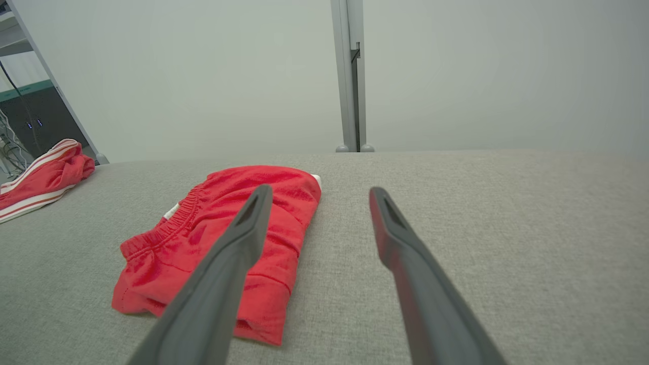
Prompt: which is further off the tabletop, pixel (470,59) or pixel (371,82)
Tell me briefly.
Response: It's pixel (470,59).

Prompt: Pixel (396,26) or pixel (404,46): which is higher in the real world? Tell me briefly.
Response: Pixel (396,26) is higher.

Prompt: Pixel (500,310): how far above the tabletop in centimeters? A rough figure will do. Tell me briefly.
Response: Its height is 0 centimetres.

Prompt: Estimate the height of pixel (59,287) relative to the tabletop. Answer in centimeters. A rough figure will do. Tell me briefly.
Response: It's 0 centimetres up.

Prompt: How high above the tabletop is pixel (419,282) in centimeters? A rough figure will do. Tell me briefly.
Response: It's 11 centimetres up.

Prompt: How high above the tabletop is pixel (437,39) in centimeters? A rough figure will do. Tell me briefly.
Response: It's 13 centimetres up.

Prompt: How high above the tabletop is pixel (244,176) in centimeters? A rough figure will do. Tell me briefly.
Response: It's 5 centimetres up.

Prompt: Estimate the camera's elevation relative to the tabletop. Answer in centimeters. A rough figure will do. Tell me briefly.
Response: It's 18 centimetres up.

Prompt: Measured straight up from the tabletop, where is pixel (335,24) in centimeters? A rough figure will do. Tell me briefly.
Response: It's 18 centimetres up.

